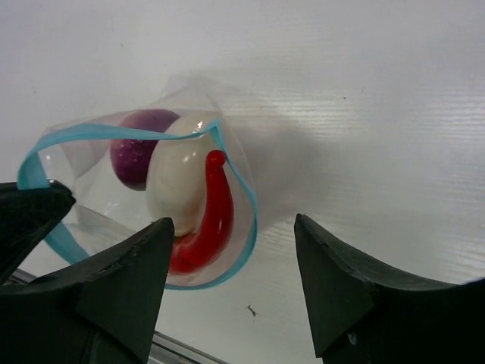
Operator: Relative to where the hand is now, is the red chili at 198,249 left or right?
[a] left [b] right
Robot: a
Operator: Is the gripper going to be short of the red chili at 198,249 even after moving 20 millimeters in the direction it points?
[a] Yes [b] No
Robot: b
